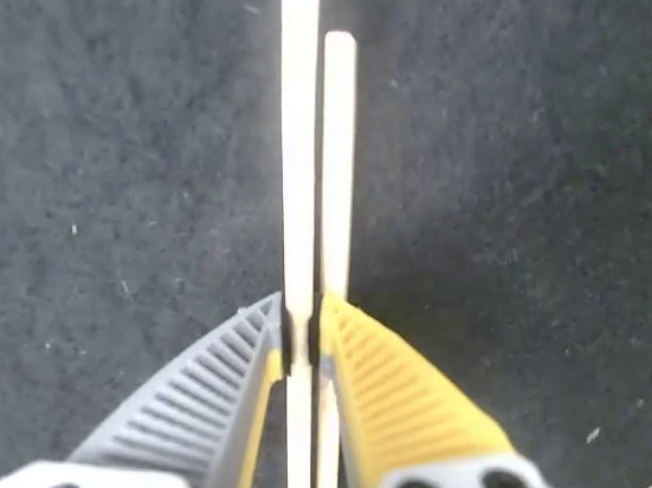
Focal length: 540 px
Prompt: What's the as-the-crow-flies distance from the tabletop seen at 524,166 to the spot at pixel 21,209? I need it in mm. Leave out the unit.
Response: 123

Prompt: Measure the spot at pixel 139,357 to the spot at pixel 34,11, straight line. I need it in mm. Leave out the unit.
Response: 87

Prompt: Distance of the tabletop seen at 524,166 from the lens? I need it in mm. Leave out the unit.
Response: 133

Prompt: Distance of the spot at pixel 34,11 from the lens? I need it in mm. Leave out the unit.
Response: 114

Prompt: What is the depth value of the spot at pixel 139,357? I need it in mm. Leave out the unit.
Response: 144

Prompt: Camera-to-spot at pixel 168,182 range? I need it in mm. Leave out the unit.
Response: 131

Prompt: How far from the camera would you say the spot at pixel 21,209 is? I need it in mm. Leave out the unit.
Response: 129

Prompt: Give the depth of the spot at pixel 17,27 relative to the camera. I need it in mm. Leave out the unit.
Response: 115

